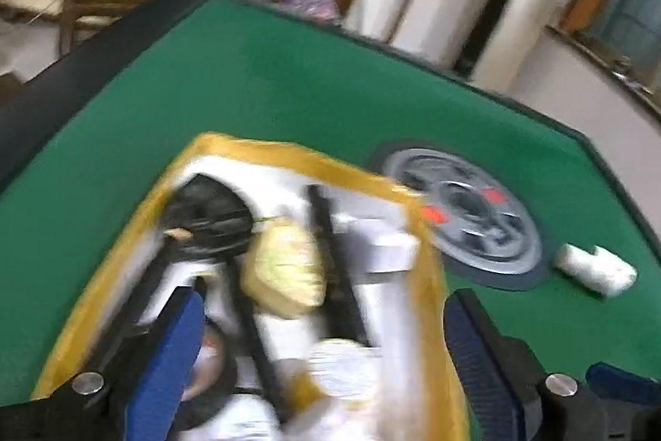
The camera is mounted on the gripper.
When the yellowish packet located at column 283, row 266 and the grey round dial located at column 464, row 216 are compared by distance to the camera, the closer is the yellowish packet.
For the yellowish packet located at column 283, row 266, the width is 55 millimetres.
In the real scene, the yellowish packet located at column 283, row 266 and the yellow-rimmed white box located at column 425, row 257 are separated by 104 millimetres, point to point.
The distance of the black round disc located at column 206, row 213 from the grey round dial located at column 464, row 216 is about 277 millimetres.
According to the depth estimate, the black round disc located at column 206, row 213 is 278 millimetres from the camera.
